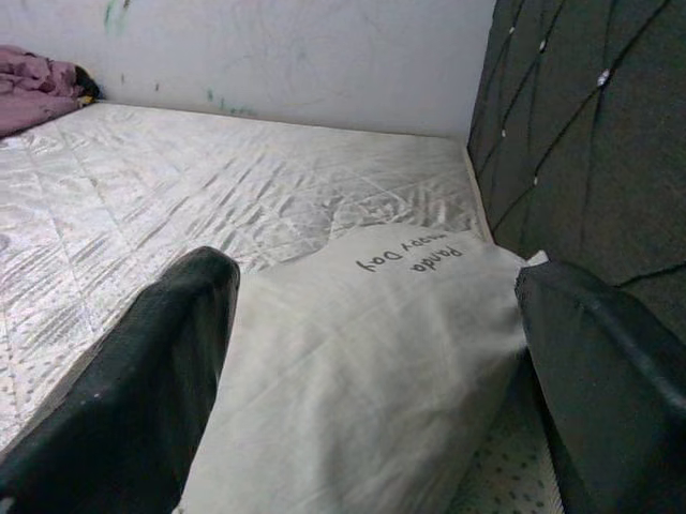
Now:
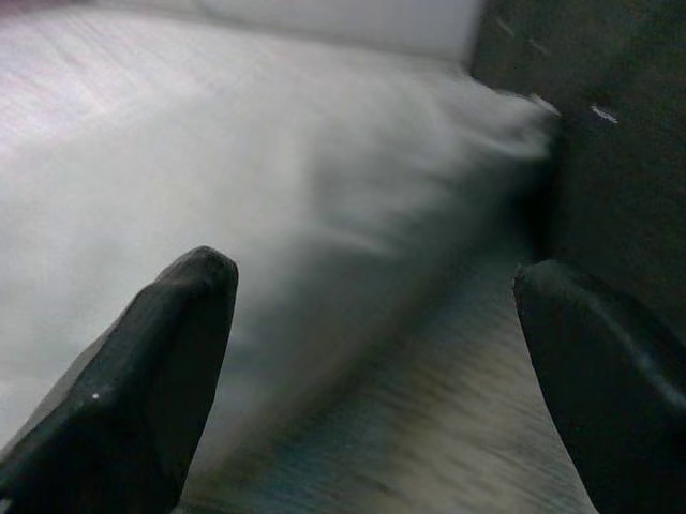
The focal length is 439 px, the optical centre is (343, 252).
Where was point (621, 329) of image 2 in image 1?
on the gripper
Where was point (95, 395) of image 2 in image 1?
on the gripper
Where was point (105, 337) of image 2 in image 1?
on the gripper
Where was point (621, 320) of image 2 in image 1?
on the gripper
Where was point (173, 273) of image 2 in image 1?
on the gripper
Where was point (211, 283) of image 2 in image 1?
on the gripper
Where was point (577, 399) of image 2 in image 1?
on the gripper
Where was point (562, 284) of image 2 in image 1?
on the gripper
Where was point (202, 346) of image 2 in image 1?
on the gripper
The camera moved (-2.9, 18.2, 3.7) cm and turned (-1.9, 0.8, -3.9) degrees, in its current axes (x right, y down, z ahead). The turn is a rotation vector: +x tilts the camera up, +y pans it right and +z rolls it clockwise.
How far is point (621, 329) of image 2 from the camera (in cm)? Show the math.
Same point in image 1: it moves with the camera, so can't triangulate
Depth ≈ 6.8 cm
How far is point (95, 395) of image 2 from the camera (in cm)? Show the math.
Same point in image 1: it moves with the camera, so can't triangulate
Depth ≈ 5.6 cm
